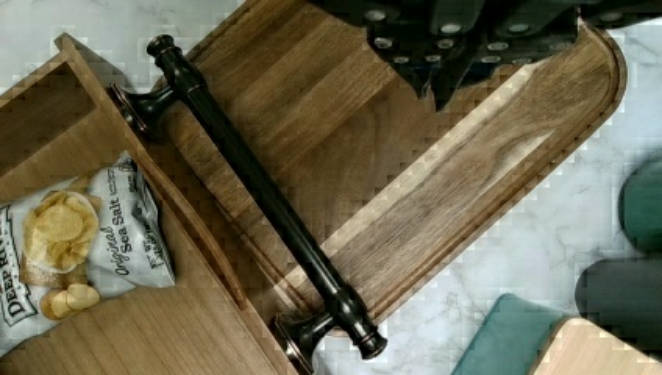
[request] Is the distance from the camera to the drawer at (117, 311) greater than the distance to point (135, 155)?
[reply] Yes
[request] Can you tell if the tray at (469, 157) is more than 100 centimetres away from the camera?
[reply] No
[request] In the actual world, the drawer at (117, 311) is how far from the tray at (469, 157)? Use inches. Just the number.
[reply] 13.7
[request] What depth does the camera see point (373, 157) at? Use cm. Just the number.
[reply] 45.2
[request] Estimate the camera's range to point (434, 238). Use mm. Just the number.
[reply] 444
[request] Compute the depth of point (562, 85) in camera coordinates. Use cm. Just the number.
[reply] 45.3
